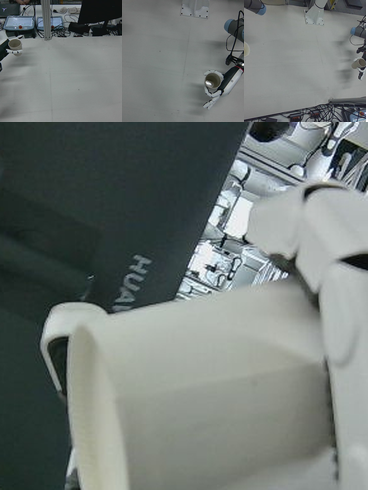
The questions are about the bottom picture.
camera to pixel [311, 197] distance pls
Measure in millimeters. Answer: 116 mm.
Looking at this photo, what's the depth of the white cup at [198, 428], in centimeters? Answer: 10.0 cm.
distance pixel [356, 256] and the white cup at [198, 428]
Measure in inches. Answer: 1.5 in.
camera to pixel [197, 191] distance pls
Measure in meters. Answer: 0.649 m.
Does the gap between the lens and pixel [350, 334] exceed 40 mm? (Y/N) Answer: Y.
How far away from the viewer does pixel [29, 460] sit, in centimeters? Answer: 65.1 cm.
